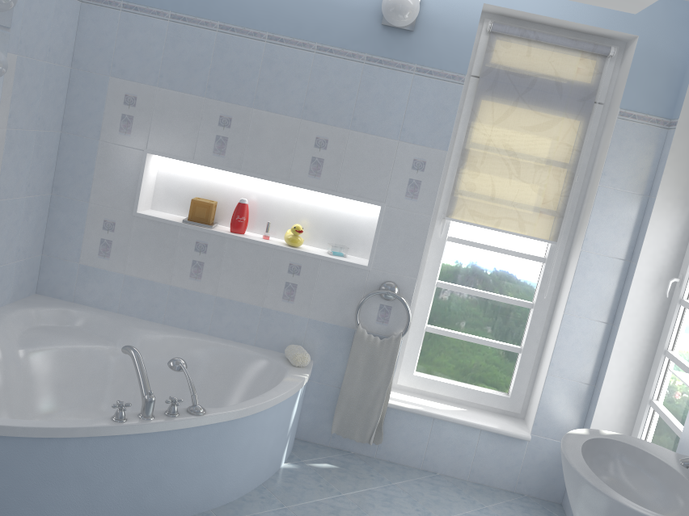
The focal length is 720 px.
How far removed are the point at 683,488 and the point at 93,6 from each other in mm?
3373

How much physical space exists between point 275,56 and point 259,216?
2.81 feet

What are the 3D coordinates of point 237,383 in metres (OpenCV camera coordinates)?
(-0.55, 0.65, 3.71)

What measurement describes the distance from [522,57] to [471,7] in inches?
15.4

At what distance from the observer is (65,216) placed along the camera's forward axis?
3.81 m

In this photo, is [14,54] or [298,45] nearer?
[14,54]

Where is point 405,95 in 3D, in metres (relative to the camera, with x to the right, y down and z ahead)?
(0.30, -0.81, 3.55)

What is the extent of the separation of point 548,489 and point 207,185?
96.1 inches

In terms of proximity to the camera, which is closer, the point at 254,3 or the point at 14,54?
the point at 14,54

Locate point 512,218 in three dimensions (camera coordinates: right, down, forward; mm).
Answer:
(882, -209, 3759)

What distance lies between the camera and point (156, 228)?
3.78 meters

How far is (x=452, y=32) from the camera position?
3.48 m

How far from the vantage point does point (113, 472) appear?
266 cm

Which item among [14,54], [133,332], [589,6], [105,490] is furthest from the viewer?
[133,332]

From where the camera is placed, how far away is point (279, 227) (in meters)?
3.91

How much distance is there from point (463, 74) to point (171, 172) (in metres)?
1.65

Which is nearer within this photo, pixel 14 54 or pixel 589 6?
pixel 14 54

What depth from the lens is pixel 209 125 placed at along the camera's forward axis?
12.0ft

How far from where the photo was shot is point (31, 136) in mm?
3478

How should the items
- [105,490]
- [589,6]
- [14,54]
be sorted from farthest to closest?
[589,6], [14,54], [105,490]

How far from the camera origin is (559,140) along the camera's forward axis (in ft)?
12.1

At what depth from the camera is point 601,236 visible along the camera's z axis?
356 centimetres

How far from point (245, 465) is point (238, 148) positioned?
156 centimetres
